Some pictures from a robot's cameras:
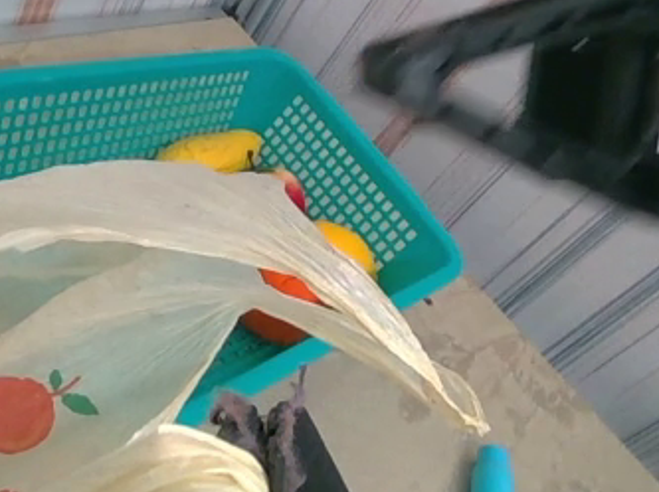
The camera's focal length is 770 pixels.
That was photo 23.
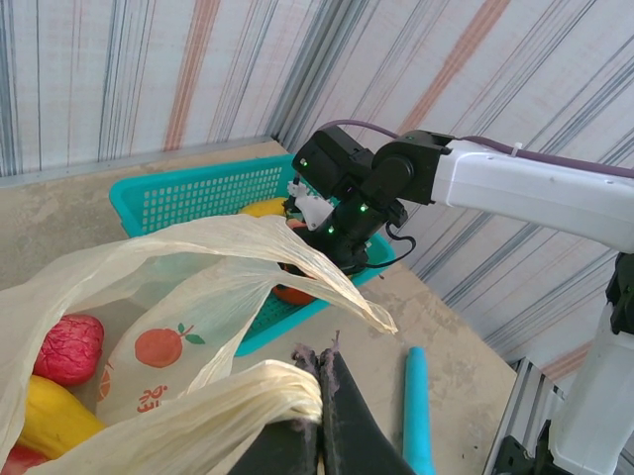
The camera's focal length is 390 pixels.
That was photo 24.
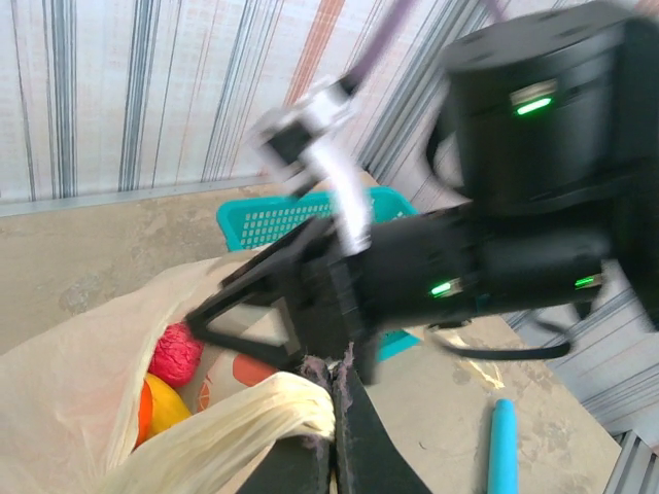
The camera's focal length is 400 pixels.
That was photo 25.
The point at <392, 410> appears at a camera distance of 52.8 cm.
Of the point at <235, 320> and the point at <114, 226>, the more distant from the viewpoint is the point at <114, 226>.
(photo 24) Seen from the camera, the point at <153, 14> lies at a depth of 53.2 cm.
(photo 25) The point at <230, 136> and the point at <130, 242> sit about 24.8 cm from each other.
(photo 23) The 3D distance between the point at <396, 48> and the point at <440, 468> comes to 49.4 cm.
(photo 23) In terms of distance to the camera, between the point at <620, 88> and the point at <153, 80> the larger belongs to the point at <153, 80>.
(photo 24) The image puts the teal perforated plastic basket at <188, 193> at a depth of 54.5 cm.
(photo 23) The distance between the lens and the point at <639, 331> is 81.2 cm.
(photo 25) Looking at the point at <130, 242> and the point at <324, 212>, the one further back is the point at <324, 212>.
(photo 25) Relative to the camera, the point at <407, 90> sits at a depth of 84.8 cm.
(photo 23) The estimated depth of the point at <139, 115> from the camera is 59.8 cm.
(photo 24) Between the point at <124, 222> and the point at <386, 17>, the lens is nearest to the point at <124, 222>.
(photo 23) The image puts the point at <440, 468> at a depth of 63.4 cm.
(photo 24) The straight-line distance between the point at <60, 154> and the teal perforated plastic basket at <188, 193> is 22.2 cm.
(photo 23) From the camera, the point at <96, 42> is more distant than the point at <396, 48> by 55.7 cm.
